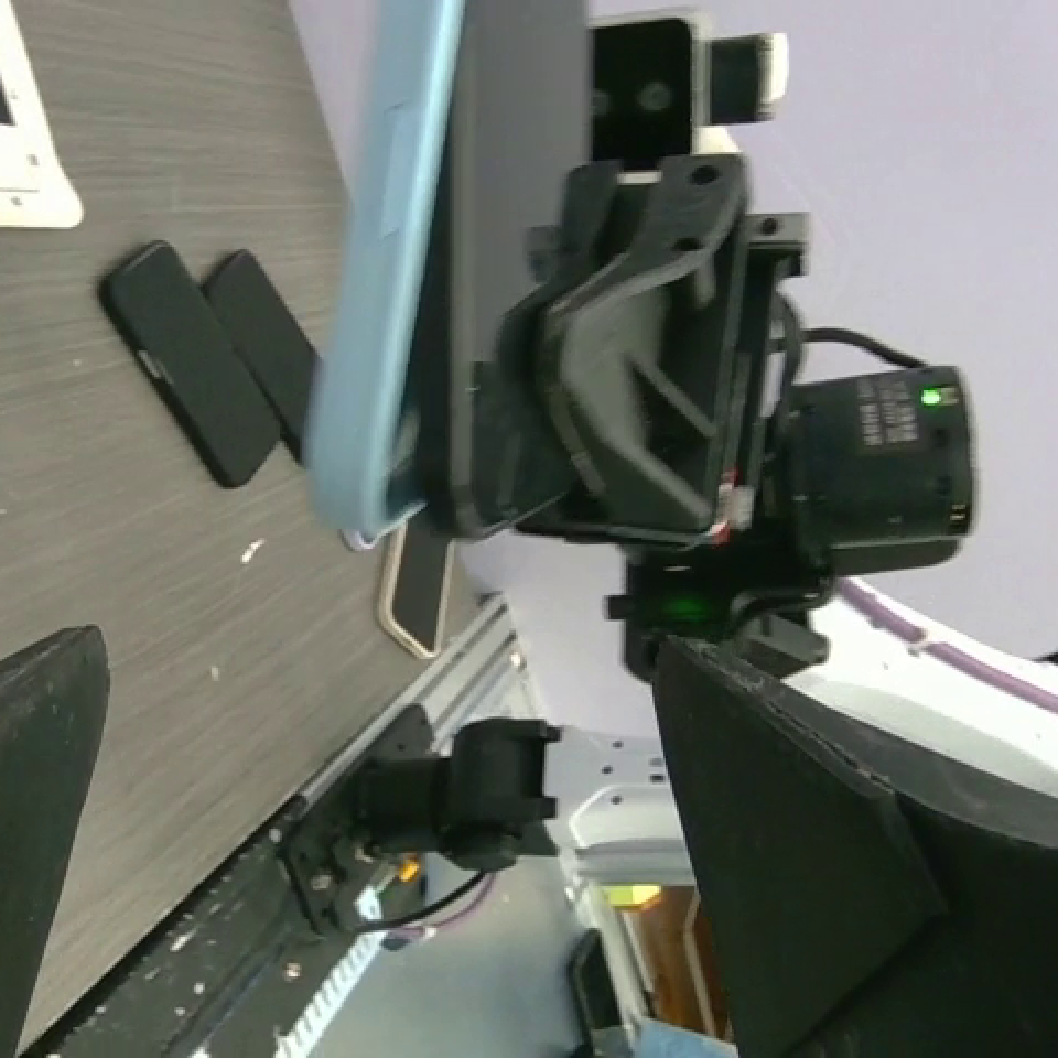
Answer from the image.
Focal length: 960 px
Which one is farther, camera-wise: the phone at x=157, y=307 or the light blue case? Return JSON.
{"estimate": "phone"}
So how long's the phone at x=157, y=307, in inches? Return JSON.
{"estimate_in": 5.9}
